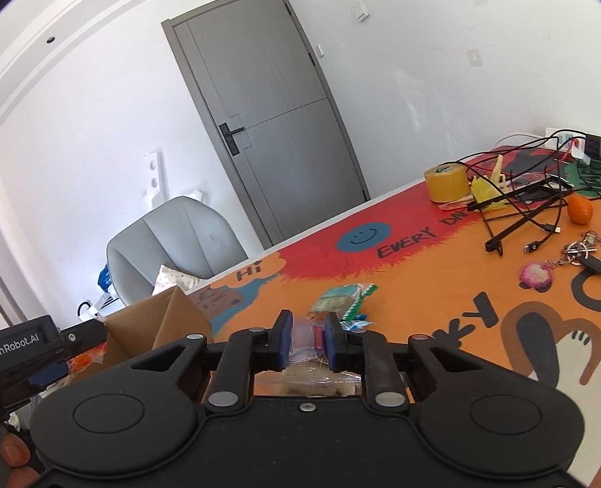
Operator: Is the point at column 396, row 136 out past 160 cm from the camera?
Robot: No.
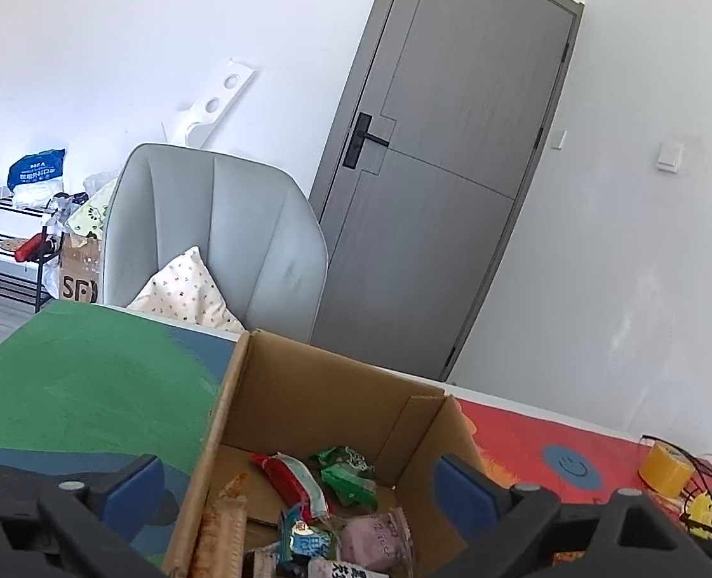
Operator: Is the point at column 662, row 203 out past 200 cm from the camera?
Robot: No.
